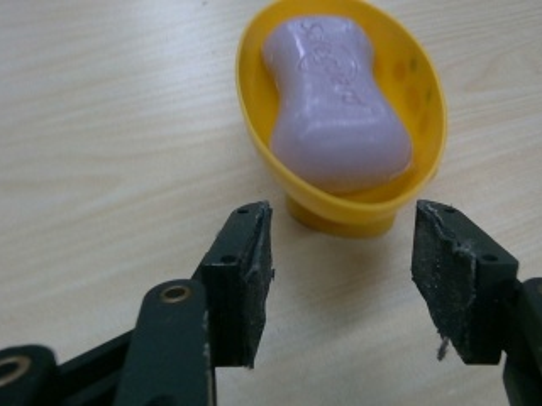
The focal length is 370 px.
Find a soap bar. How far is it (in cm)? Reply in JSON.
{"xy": [341, 142], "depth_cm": 12.4}
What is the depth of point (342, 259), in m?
0.16
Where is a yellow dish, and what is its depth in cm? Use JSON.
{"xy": [356, 215], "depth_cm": 12.8}
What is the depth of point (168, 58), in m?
0.24
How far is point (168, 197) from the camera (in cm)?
17.4
